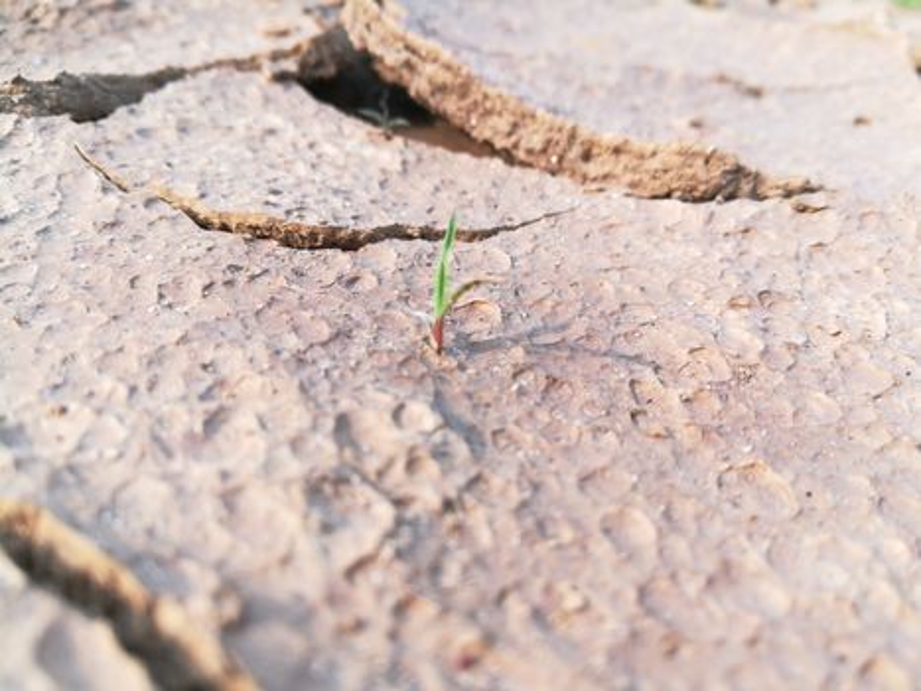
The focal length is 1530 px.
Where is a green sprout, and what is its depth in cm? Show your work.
Location: (444, 287)
Opposite edges: (438, 352), (454, 216)
Size in the image = √((454 − 438)² + (352 − 216)²) = 137 px
True size ≈ 3.2 cm
Depth = focal length × true size / size in the image = 1530 × 3.2 / 137 = 35.7 cm
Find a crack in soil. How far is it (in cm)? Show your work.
Location: (296, 228)
Opposite edges: (87, 164), (568, 212)
Size in the image = √((568 − 87)² + (212 − 164)²) = 483 px
True size ≈ 12.6 cm
Depth = focal length × true size / size in the image = 1530 × 12.6 / 483 = 39.9 cm
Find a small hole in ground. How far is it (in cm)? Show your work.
Location: (377, 97)
Opposite edges: (306, 54), (503, 158)
Size in the image = √((503 − 306)² + (158 − 54)²) = 223 px
True size ≈ 7.4 cm
Depth = focal length × true size / size in the image = 1530 × 7.4 / 223 = 50.8 cm
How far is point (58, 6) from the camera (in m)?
0.504
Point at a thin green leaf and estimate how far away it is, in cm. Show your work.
Location: (442, 271)
Opposite edges: (436, 318), (452, 214)
Size in the image = √((452 − 436)² + (318 − 214)²) = 105 px
True size ≈ 2.4 cm
Depth = focal length × true size / size in the image = 1530 × 2.4 / 105 = 35.0 cm
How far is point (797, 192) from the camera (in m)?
0.442
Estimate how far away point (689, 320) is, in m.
0.386
